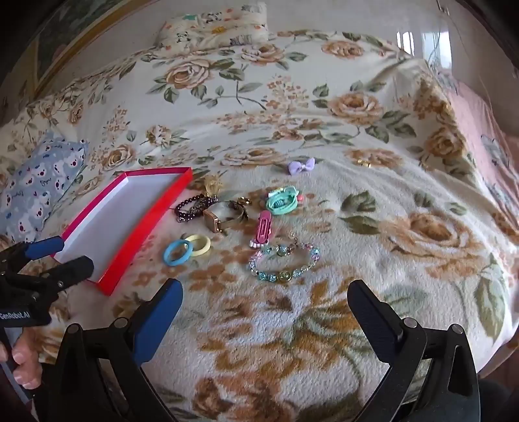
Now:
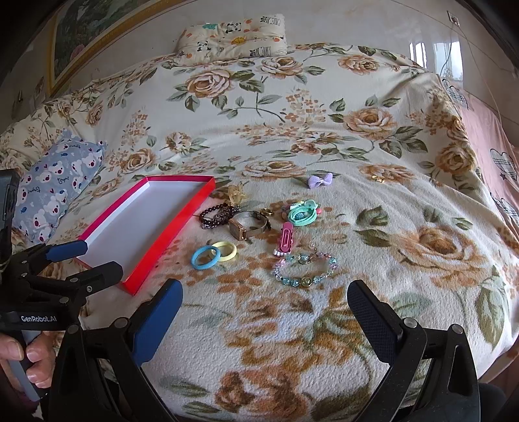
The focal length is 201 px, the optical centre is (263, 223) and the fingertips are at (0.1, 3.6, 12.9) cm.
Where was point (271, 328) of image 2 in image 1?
[245, 330]
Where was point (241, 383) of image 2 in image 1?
[216, 390]
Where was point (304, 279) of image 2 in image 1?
[282, 273]
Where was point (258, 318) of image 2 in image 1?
[231, 318]
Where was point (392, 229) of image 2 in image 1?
[381, 215]
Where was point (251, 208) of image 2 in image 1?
[228, 198]
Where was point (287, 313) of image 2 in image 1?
[264, 312]
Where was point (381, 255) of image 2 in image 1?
[370, 244]
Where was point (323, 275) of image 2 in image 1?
[304, 268]
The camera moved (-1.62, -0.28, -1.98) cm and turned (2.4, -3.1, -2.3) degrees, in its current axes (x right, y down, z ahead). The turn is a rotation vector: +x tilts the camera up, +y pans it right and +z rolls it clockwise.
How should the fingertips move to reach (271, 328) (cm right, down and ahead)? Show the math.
In image 1: (245, 330)
Lens distortion: too large to triangulate
Depth by eye ≈ 15.7 cm
Right of the camera ≈ 0.7 cm
Down from the camera ≈ 9.2 cm
From the fingertips = (right, down, depth) - fingertips = (0.7, 9.2, 15.7) - (0.1, 3.6, 12.9) = (0.6, 5.6, 2.8) cm
Between the fingers? no
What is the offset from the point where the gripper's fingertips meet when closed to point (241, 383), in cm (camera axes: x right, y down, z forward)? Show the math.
In image 1: (216, 390)
Lens distortion: too large to triangulate
Depth by eye ≈ 12.2 cm
Right of the camera ≈ -1.7 cm
Down from the camera ≈ 12.9 cm
From the fingertips = (right, down, depth) - fingertips = (-1.7, 12.9, 12.2) - (0.1, 3.6, 12.9) = (-1.8, 9.3, -0.7) cm
Between the fingers? no
